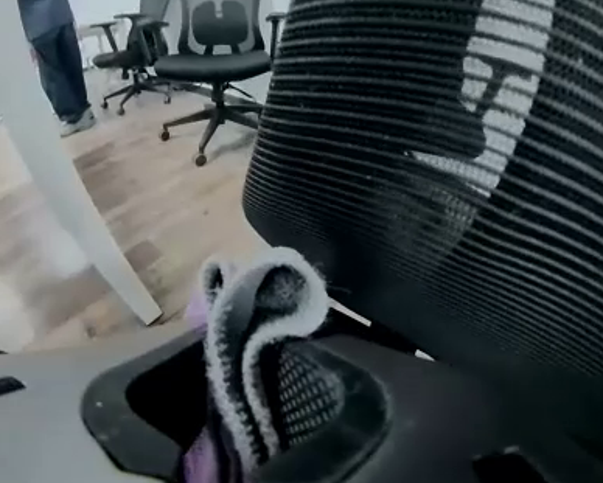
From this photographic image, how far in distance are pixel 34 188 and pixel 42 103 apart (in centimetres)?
119.8

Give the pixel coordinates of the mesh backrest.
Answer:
(496, 89)

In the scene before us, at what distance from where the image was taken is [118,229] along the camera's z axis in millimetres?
687

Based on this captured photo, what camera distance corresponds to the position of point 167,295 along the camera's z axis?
60.1cm

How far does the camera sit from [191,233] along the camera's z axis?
75.4 centimetres

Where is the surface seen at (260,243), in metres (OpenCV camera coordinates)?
(-0.140, 0.007, 0.792)

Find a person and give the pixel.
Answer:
(48, 25)

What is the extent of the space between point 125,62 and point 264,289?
6.966 feet

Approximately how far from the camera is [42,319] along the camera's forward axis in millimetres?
422

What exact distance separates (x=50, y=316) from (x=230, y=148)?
1.09 metres

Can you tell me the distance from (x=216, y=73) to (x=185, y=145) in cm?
48.5

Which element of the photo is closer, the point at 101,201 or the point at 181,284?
the point at 181,284

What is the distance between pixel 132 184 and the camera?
0.84m

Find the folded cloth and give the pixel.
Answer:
[260,297]

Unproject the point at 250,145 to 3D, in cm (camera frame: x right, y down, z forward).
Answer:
(-26.9, -53.6, 119.6)

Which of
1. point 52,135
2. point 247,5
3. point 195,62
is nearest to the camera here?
point 52,135

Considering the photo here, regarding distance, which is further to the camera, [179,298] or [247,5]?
[247,5]

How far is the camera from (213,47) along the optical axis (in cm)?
100.4

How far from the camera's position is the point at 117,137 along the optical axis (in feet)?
3.47

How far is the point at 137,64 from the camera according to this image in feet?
3.94
